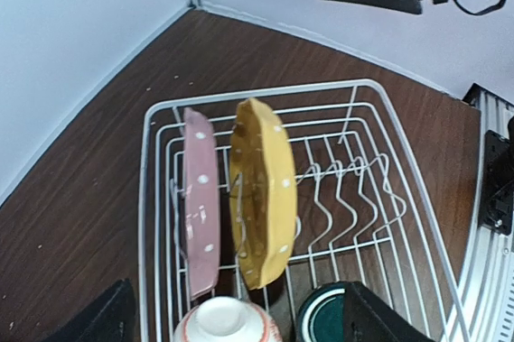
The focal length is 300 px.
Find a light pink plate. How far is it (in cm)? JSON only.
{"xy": [200, 161], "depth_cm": 23.1}
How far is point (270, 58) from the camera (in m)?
0.574
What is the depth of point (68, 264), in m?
0.374
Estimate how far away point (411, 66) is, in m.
0.570
